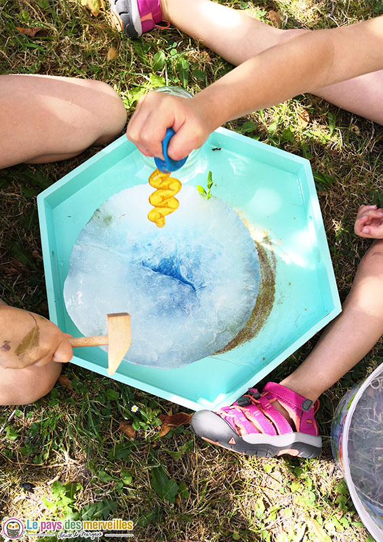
- Is the pink and grey sandal at (x=263, y=424) less than 0.8 m away from where the picture was taken?
- no
- Between the rubber shoe sole at (x=254, y=440) and the wooden mallet at (x=110, y=339), how far is it?
- about 0.286 m
- Quick one: depth of the melting ice block at (x=164, y=276)?
- about 1.061 m
- how much deeper in the frame is the rubber shoe sole at (x=254, y=440) than the wooden mallet at (x=110, y=339)
- about 0.152 m
- Compute the depth of the spot at (x=363, y=328) in camera coordinates.
- about 1.091 m
